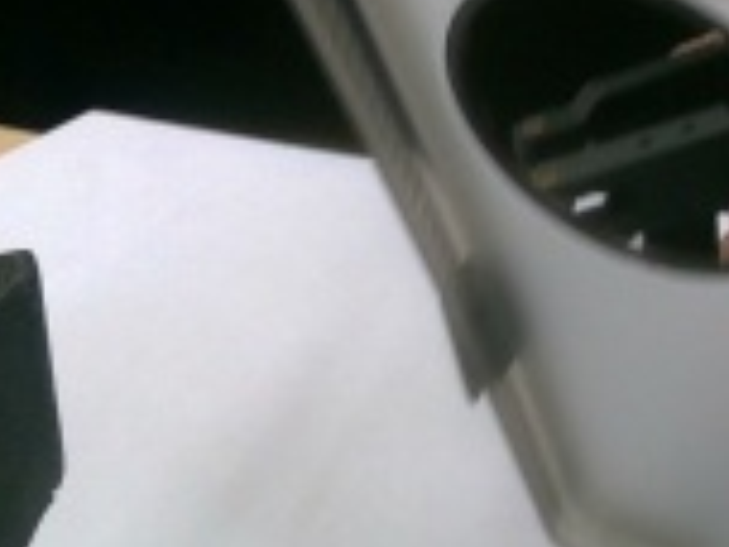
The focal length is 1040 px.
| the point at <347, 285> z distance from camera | 0.437 m. |
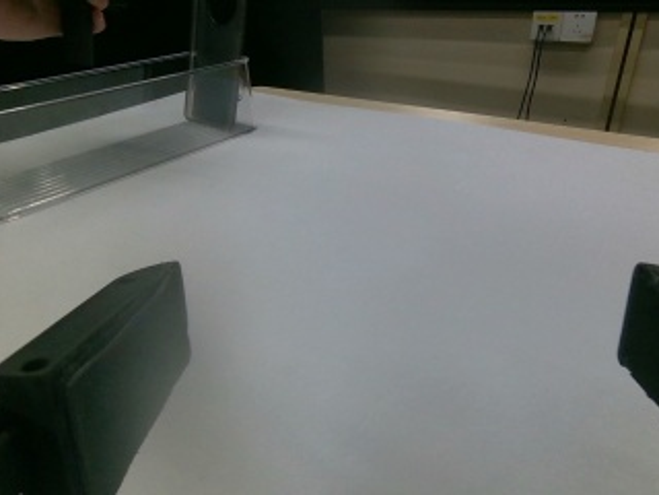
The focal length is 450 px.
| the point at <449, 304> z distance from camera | 0.219 m. |
